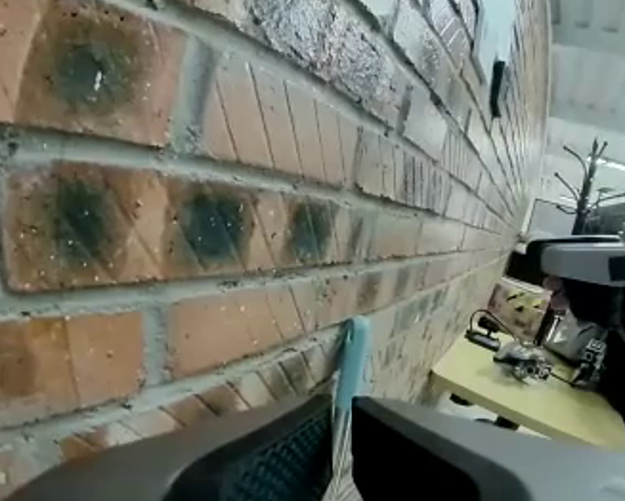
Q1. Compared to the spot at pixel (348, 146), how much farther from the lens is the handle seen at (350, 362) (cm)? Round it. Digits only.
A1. 8

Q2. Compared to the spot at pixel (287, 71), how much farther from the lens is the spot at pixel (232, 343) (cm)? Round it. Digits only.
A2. 3

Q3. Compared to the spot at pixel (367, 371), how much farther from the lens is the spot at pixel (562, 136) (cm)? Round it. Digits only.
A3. 243

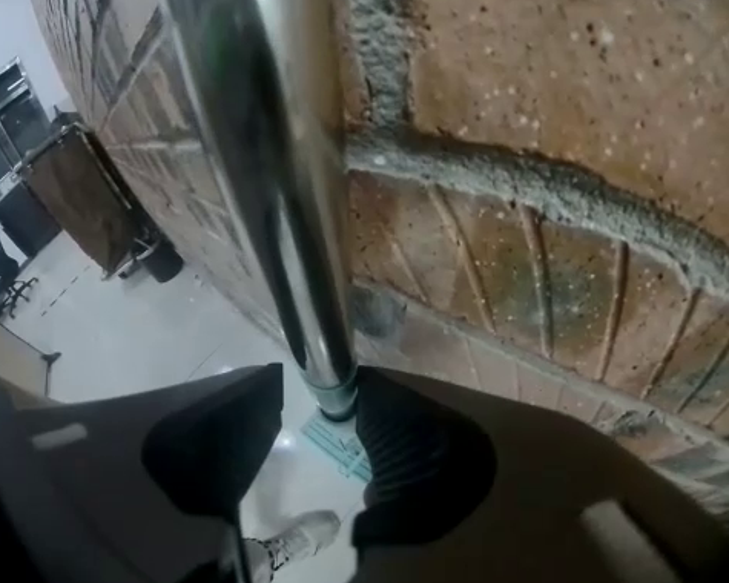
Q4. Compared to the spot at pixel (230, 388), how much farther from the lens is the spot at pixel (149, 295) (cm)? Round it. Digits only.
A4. 100

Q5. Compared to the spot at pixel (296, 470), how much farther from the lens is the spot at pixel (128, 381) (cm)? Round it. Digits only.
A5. 19

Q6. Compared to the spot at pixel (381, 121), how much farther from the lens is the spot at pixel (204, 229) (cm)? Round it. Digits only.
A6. 20

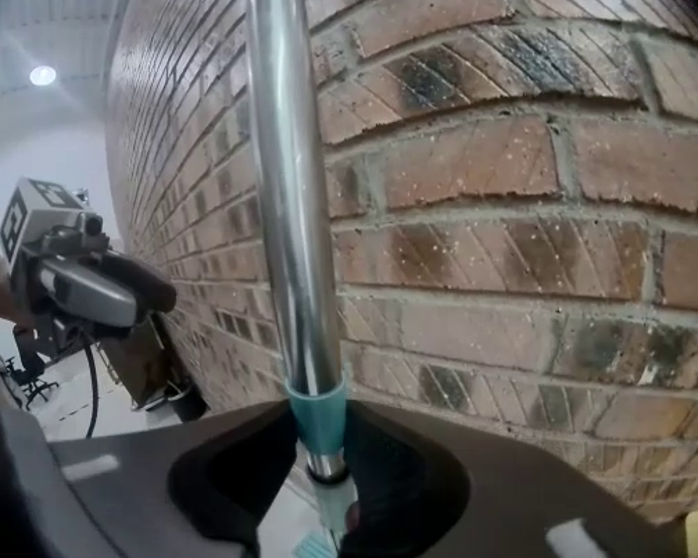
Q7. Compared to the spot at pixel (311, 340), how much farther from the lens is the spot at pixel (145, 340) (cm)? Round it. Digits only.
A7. 95

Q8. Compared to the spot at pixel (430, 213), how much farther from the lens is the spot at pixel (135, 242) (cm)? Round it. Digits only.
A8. 95

